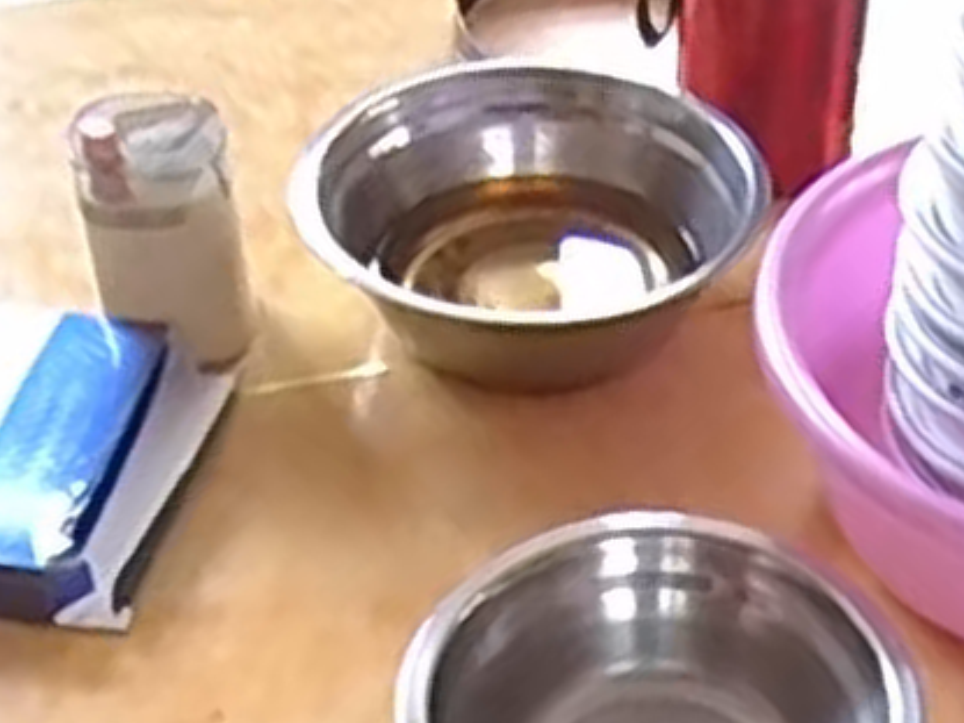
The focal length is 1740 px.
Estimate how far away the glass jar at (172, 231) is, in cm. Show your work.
Opposite edges: (161, 95), (200, 368)
Actual size ≈ 9.9 cm
Apparent size = sqrt((200 - 161)^2 + (368 - 95)^2) = 276 px
Depth = focal length * actual size / apparent size = 1740 * 9.9 / 276 = 62.4 cm
